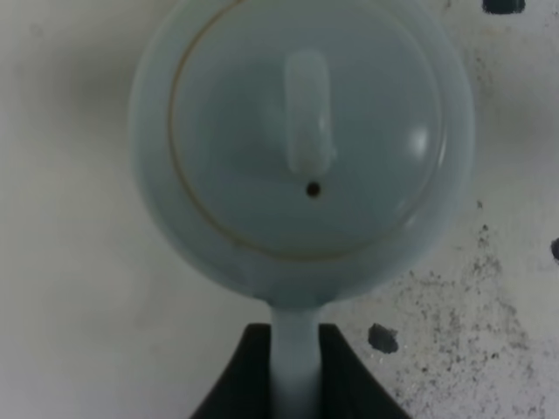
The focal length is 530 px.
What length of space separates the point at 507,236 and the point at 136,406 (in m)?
0.138

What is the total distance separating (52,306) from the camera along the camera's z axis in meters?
0.188

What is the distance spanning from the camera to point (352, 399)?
8.8cm

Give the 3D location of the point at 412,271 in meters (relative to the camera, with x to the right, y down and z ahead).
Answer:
(0.041, 0.018, 0.169)

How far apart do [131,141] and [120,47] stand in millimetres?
30

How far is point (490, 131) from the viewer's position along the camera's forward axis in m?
0.159

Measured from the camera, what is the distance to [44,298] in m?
0.188

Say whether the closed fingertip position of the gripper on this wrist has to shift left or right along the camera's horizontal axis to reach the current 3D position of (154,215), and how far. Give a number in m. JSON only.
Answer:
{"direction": "left", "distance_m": 0.046}

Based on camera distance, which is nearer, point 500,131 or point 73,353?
point 500,131

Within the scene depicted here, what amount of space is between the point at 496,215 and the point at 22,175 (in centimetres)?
15.6

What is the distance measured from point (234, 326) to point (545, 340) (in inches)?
3.91

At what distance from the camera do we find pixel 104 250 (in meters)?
0.182

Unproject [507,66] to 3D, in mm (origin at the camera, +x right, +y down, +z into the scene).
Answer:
(65, -43, 156)

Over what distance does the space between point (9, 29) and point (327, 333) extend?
0.145m

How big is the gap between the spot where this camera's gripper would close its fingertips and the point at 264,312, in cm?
5.5

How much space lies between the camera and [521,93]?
0.513 ft

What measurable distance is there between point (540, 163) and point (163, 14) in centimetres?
12.3

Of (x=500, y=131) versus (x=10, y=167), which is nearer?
(x=500, y=131)

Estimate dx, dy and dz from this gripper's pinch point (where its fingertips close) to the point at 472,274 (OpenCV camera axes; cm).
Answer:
(5.5, -1.1, 4.3)

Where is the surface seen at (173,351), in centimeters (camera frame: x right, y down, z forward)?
(-3.9, 4.8, 18.5)

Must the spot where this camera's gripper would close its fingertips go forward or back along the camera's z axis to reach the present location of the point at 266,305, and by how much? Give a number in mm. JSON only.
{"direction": "forward", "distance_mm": 54}

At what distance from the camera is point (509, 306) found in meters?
0.167

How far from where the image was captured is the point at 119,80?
0.172 meters

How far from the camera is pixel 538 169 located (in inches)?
6.26
